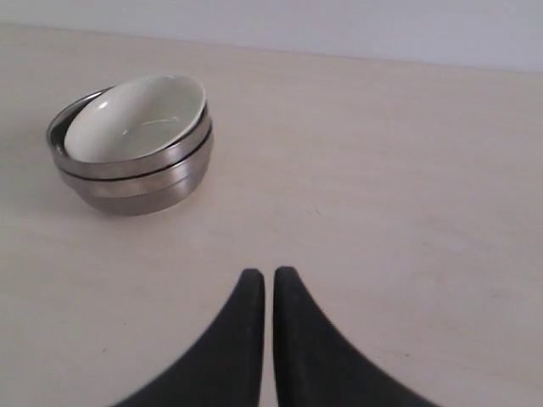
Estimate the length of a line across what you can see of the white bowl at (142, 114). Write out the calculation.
Actual span ~ 12.5 cm
Edges: (65, 142), (205, 96)
Span in pixels = sqrt((205 - 65)**2 + (142 - 96)**2) = 147 px
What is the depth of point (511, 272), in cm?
32.3
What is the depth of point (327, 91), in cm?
57.3
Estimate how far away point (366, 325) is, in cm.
29.3
